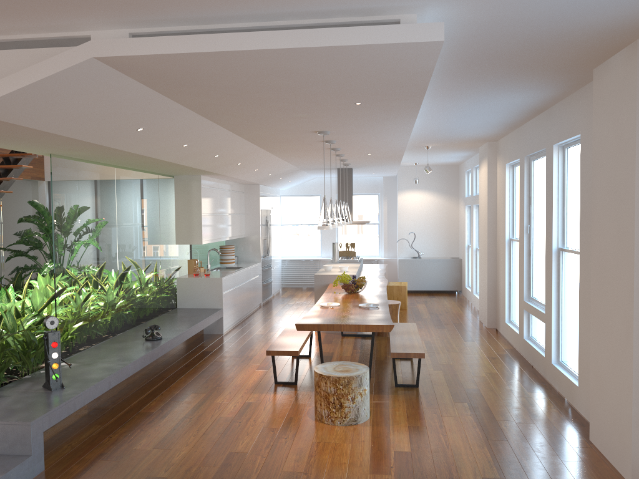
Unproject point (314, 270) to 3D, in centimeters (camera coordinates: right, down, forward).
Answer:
(-12, 73, 1274)

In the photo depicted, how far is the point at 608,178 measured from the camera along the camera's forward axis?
371cm

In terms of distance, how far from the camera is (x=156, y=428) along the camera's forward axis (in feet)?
14.5

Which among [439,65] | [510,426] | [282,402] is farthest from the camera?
[282,402]

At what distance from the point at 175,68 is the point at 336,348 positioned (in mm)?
4630

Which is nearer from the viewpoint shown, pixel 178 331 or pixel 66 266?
pixel 66 266

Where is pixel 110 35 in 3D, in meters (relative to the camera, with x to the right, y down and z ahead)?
(-1.14, -1.11, 3.01)

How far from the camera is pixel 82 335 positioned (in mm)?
5453

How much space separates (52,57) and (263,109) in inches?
68.8

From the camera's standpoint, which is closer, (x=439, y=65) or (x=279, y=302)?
(x=439, y=65)

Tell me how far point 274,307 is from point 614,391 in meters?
7.02

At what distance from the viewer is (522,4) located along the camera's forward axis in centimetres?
271

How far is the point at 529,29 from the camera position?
3074mm

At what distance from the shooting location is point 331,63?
306 centimetres

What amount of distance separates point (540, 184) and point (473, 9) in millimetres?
3695

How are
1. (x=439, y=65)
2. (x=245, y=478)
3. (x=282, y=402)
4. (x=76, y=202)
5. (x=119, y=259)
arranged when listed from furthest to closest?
(x=119, y=259) → (x=76, y=202) → (x=282, y=402) → (x=439, y=65) → (x=245, y=478)

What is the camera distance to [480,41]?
10.8 feet

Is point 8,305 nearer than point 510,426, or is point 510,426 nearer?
point 510,426

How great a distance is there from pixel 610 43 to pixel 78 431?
467 centimetres

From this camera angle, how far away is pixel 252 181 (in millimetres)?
9543

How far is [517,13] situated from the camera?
2830 mm

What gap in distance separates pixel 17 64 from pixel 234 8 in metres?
1.32

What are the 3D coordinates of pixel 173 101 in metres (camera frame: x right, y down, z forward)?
(-1.06, -1.00, 4.03)
